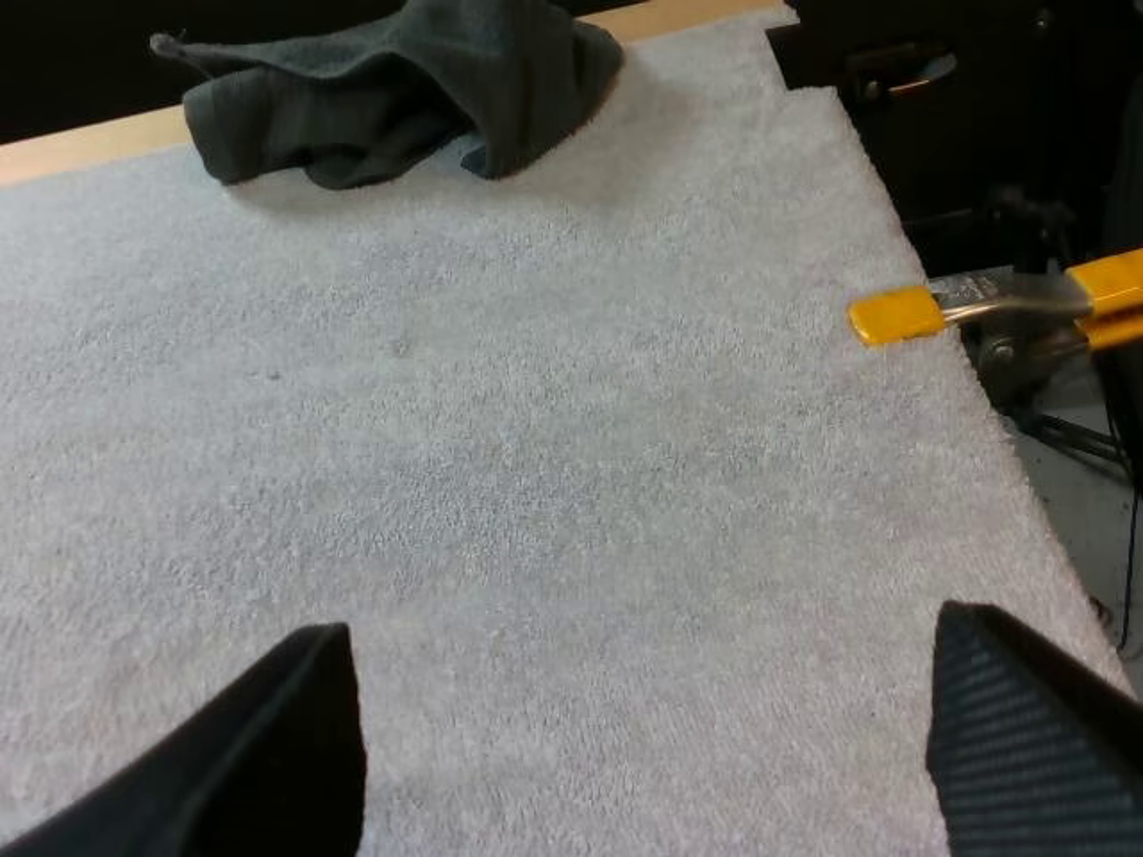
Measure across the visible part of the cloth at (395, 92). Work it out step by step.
Physical span ≈ 23.8 cm
Edges: (185, 107), (613, 78)
Apparent span = sqrt((613 - 185)^2 + (107 - 78)^2) = 429 px
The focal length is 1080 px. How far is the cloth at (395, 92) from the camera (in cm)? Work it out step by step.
Depth = focal length * physical span / apparent span = 1080 * 23.8 / 429 = 59.9 cm
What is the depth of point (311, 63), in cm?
57.8
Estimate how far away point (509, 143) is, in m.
0.578
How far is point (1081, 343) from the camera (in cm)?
41.9
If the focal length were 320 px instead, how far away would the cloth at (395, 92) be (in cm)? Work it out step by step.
Depth = focal length * physical span / apparent span = 320 * 23.8 / 429 = 17.8 cm
